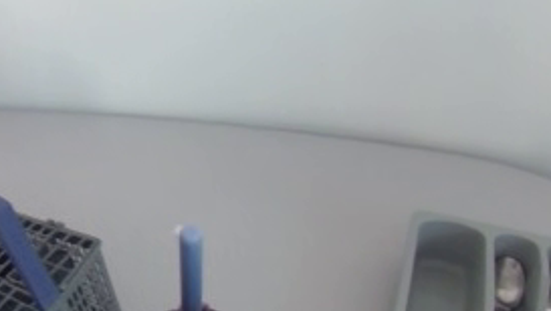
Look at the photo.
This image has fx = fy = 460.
[request] Tell me the distance between the spot at (x=35, y=225) and the spot at (x=198, y=101). (in cm) Leave out the unit.
[reply] 44.4
[request] Find the distance between the spot at (x=212, y=116) and the camera. (in cm) Leave out the unit.
[reply] 78.7
[request] Depth reading at the spot at (x=35, y=225)? (in cm) Leave out the unit.
[reply] 37.2
[request] please estimate depth for the spot at (x=69, y=97)
(in cm) Leave out the unit.
[reply] 85.2
